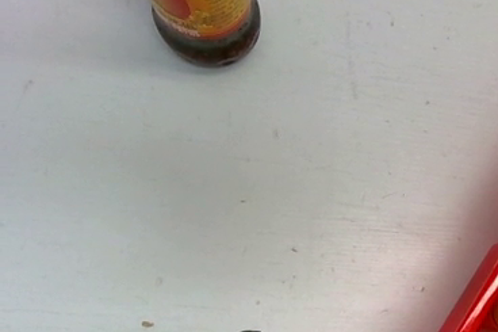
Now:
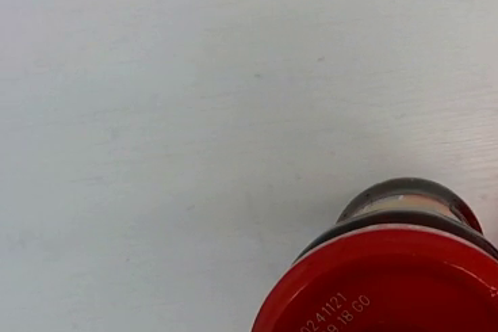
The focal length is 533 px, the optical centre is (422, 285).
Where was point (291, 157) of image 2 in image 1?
[389, 7]
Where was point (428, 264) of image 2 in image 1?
moved
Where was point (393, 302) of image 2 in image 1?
out of view
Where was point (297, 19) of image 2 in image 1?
out of view
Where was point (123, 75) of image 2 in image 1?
out of view
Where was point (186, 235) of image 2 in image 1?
[284, 37]
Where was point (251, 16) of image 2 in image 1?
out of view
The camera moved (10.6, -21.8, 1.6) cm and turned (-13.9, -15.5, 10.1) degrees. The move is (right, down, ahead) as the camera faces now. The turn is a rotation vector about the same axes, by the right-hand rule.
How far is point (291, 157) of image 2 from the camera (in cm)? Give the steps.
In image 1: (389, 7)
Lens distortion: small
Corrected for the turn = (389, 7) rotated by (13.9, 15.5, -10.1) degrees = (471, -190)
Shift in y = -190 - 157 = -347 px
Pixels from centre = -190 - 285 = -475 px
Depth = (focal length × move down - pixels from centre × move ahead) / shift = (533 × (-21.8) - (-475) × 1.6) / (-347) = (-11619.4 - (-760)) / (-347) = -10859.4 / (-347) = 31.3 cm
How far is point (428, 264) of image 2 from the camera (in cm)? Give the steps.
In image 1: it moved, so can't triangulate
Depth by eye ≈ 10.6 cm
